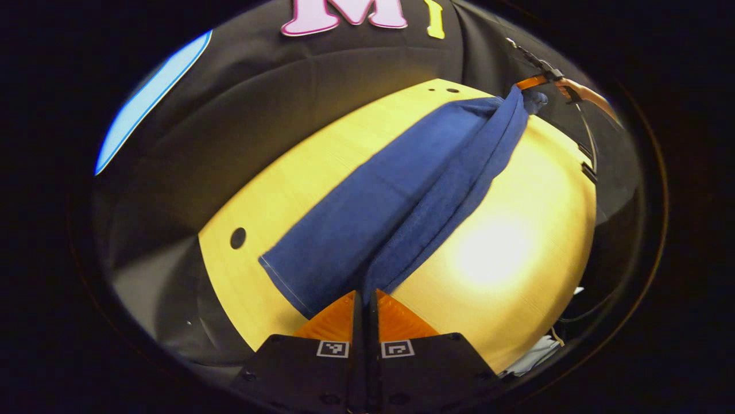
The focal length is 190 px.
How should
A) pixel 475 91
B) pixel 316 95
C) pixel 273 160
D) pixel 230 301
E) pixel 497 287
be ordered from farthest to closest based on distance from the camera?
pixel 475 91 > pixel 273 160 > pixel 316 95 > pixel 230 301 > pixel 497 287

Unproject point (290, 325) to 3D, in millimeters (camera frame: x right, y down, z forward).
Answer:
(-122, 208, 219)

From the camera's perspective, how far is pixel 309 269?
0.842 ft

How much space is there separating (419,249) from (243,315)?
34.0 cm

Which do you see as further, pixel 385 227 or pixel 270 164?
pixel 270 164

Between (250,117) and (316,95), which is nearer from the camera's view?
(250,117)

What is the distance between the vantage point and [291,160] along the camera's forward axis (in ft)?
1.28

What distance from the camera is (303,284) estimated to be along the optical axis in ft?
0.81

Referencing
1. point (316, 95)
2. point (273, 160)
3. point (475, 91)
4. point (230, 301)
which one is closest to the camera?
point (230, 301)

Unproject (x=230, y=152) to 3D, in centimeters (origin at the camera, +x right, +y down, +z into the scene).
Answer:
(-26.3, -12.7, 26.6)

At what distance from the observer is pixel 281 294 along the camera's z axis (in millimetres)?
249

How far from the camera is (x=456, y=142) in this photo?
0.34 m

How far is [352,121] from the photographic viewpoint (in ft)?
1.44

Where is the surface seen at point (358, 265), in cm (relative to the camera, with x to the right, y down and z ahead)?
(-1.1, 8.9, 24.9)

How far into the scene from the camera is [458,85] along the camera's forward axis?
535 mm

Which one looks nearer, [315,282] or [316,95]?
[315,282]

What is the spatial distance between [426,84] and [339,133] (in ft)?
1.57

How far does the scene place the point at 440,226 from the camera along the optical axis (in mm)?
247

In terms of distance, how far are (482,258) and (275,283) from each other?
1.058 ft

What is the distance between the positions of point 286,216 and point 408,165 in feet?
0.83

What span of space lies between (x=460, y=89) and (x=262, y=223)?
2.803 ft

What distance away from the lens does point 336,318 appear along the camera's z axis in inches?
3.58

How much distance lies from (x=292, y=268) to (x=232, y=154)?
0.27 meters
